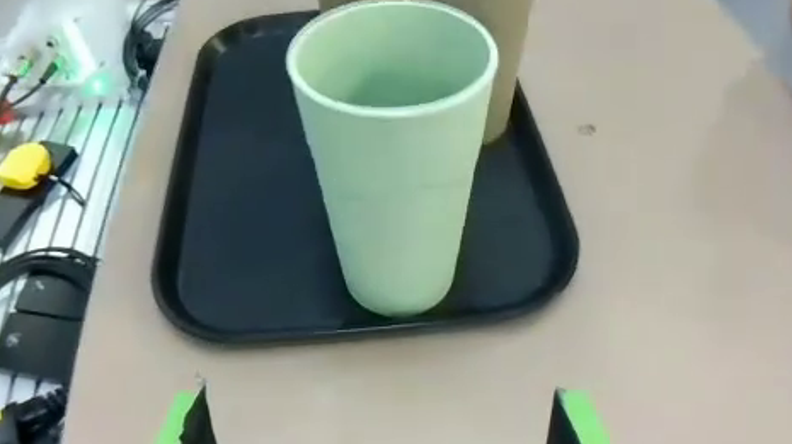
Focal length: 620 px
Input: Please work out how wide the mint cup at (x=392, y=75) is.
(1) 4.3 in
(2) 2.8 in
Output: (2)
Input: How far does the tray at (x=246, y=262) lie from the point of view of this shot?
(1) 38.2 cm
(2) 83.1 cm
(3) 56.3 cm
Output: (1)
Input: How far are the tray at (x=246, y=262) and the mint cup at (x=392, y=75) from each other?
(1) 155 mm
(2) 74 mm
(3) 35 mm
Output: (1)
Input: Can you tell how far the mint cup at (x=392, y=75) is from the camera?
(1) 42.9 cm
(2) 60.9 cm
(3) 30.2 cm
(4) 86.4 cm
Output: (3)
